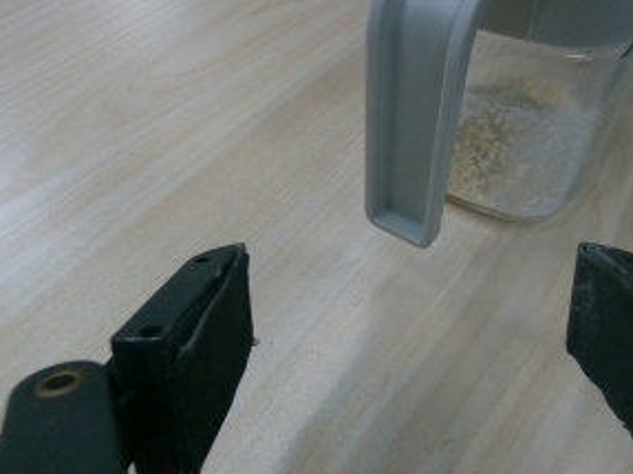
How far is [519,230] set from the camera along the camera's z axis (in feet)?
0.524

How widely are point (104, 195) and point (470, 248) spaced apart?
0.139 meters

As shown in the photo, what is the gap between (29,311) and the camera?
0.165m

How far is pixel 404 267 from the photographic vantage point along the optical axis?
157 mm

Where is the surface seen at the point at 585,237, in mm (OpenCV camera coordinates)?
(92, 0, 154)

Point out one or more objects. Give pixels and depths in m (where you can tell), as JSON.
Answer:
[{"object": "grey plastic lid", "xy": [413, 95], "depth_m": 0.105}, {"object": "clear jar", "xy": [539, 139]}]

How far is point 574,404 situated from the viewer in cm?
12.3

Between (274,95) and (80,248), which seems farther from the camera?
(274,95)

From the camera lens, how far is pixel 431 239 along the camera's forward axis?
5.04 inches

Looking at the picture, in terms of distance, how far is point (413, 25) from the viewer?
0.096m

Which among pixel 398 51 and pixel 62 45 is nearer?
pixel 398 51

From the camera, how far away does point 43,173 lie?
20.6 cm

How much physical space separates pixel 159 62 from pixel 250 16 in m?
0.058

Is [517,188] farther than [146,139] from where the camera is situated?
No

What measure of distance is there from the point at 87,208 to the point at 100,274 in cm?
3.4

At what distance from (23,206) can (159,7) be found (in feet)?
0.492

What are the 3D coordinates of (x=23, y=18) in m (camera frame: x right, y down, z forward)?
(-0.163, -0.123, 0.290)

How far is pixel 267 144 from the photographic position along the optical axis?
7.94 inches
